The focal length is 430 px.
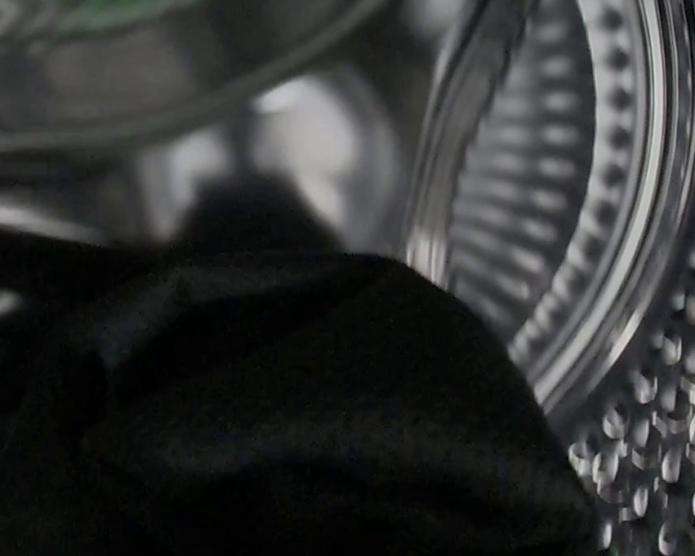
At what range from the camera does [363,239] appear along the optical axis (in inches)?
6.47

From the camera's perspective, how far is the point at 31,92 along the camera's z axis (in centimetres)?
10.8

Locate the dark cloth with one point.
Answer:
[287,540]

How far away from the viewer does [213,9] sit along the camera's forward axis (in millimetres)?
115

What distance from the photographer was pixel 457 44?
0.498 feet

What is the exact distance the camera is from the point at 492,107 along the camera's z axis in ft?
0.572

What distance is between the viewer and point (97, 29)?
0.351 feet

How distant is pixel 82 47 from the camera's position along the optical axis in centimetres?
10.8

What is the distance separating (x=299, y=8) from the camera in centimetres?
12.2
